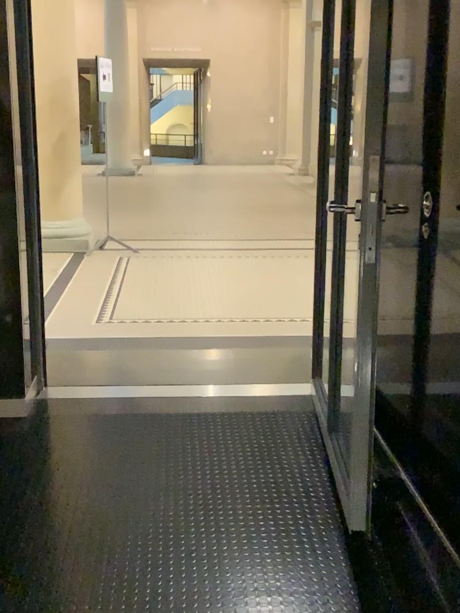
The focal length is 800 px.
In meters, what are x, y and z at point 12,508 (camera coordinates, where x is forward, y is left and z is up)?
(2.89, 0.77, -0.72)

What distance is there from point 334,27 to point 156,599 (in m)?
2.02

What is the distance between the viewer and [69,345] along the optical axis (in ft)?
15.2

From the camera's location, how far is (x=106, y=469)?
318cm

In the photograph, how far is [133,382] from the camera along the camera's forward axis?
409 centimetres

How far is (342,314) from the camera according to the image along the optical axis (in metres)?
3.14

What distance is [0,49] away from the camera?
3216 millimetres

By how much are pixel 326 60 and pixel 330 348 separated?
1110 millimetres

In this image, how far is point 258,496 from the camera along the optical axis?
2996mm

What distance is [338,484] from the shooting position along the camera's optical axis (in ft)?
9.32

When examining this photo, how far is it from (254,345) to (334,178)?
1.78 meters

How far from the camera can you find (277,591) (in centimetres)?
246

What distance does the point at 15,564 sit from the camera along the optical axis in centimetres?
257

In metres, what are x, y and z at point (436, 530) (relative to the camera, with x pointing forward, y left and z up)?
(2.51, -0.63, -0.68)

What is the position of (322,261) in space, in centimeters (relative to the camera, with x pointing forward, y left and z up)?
(312, -36, 17)
